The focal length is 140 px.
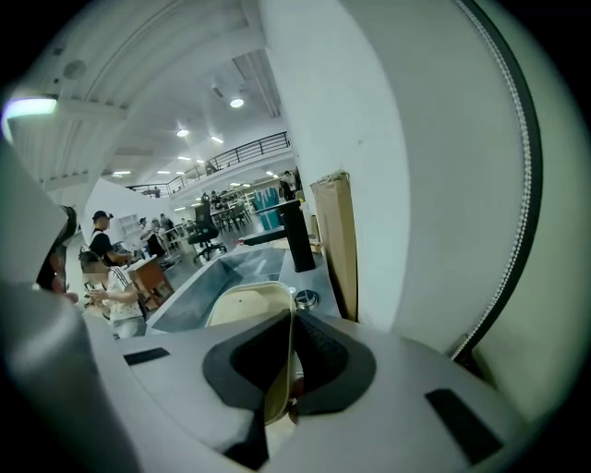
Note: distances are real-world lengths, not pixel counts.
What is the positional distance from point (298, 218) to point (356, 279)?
172 millimetres

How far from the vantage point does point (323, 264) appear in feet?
1.193

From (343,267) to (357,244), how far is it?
6.6 centimetres

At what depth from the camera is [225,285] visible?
1.922 feet

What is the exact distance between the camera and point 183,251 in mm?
3060

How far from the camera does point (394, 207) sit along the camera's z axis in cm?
7.2

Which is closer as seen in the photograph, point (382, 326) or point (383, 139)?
point (383, 139)

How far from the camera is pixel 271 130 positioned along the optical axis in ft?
16.887

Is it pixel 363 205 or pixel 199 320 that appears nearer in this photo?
pixel 363 205

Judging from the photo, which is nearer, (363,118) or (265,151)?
(363,118)

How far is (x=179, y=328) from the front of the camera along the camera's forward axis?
12.22 inches

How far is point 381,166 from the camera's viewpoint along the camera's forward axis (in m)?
0.073

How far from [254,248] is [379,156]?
589mm

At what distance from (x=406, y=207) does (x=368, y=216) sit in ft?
0.173

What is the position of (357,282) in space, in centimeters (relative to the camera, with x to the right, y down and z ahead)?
(9.1, 6.5, 19.0)

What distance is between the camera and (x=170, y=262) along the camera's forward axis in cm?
238.4

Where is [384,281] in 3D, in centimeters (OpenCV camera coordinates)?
(7.4, 3.6, 10.3)
